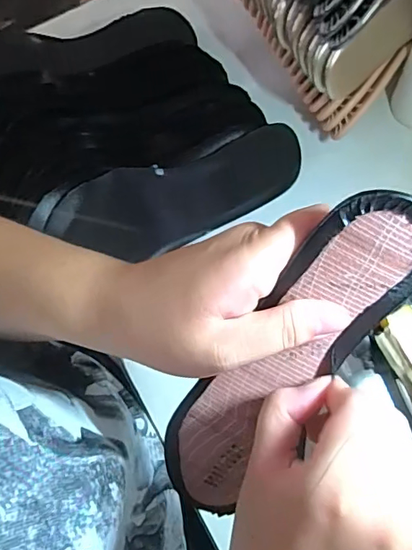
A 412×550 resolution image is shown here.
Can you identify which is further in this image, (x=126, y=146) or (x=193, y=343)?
(x=126, y=146)

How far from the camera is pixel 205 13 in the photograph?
1.921ft

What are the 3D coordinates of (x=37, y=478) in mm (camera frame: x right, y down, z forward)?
(-85, 105, 253)

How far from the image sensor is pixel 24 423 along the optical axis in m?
0.260

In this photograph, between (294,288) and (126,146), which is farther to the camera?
(126,146)

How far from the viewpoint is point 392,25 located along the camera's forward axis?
1.448 ft

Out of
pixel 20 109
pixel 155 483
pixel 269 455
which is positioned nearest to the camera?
pixel 269 455

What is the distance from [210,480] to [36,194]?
0.925ft

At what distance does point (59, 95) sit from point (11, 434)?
0.339 metres

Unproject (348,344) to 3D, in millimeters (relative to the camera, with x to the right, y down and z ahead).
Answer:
(70, 35, 236)

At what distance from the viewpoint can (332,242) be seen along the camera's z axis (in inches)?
8.23

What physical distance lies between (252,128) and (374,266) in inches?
11.74

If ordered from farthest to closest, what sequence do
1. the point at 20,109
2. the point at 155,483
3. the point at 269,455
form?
the point at 20,109, the point at 155,483, the point at 269,455

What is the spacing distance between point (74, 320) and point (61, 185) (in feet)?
0.717

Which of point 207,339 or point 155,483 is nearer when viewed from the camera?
point 207,339

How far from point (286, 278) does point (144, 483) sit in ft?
0.804

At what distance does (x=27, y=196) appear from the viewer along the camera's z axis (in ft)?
1.448

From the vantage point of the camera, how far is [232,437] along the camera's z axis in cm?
26.3

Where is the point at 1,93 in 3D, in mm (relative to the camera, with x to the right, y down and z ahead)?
(-176, -155, 472)

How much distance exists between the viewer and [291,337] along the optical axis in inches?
8.83

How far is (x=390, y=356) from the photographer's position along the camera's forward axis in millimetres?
297

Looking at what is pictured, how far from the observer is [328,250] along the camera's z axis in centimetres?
21.2

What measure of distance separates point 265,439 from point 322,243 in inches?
3.64
